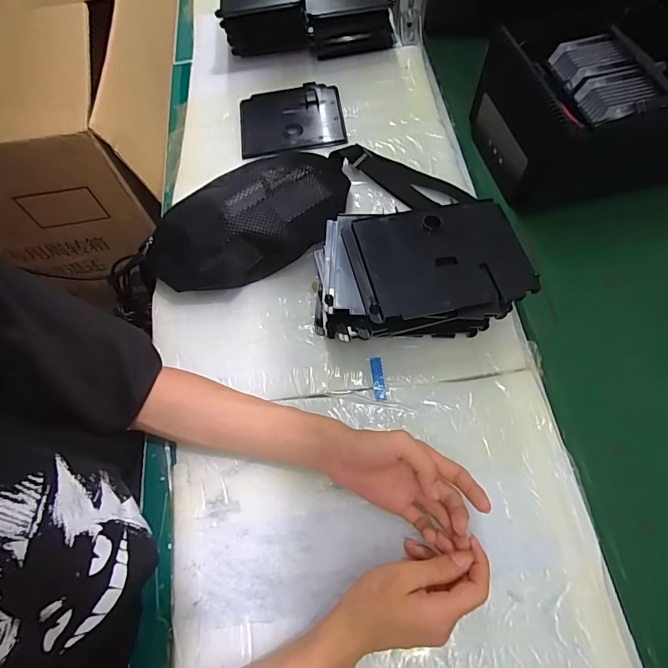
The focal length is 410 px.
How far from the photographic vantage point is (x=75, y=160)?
536 mm

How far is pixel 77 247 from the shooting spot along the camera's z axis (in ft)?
2.208

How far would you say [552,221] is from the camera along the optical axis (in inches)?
21.91

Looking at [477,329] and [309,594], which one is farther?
[477,329]

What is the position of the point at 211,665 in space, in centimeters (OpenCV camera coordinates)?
(-10.8, 29.1, 36.5)

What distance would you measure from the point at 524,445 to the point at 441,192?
336 mm

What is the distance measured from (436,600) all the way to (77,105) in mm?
649

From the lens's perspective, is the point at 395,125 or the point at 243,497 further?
the point at 395,125

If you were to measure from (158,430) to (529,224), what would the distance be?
52.4 cm

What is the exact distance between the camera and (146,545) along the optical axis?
1.221ft

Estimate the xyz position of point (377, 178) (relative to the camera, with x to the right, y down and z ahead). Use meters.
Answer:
(0.061, -0.216, 0.576)

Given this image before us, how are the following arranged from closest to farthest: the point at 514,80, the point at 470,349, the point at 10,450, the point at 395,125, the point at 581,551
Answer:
the point at 10,450 < the point at 581,551 < the point at 470,349 < the point at 514,80 < the point at 395,125

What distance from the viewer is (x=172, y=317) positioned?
51.4cm

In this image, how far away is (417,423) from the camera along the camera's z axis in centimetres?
43.5

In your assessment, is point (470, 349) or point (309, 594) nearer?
point (309, 594)

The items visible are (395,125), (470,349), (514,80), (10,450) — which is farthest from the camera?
(395,125)

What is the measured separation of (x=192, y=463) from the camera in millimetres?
438

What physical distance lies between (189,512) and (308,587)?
137 mm

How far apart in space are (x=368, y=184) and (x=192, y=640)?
55.3 centimetres

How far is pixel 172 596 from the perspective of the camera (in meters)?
0.391

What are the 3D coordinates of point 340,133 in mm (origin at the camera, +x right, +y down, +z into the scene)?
(10, -300, 618)

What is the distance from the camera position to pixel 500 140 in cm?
55.3
